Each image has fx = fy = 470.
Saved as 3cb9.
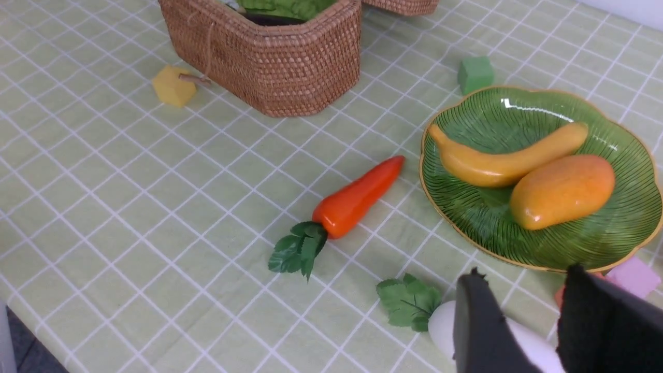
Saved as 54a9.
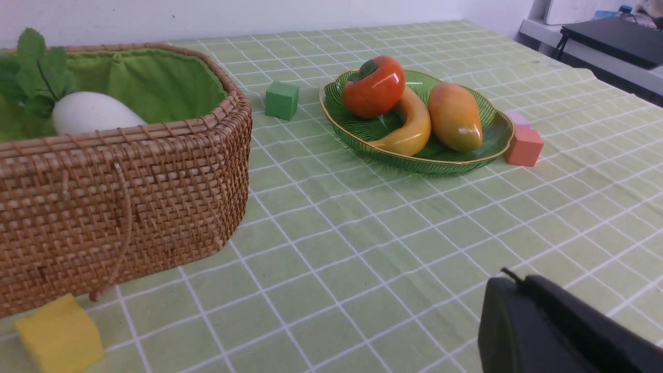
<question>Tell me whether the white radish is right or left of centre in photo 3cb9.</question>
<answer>Right</answer>
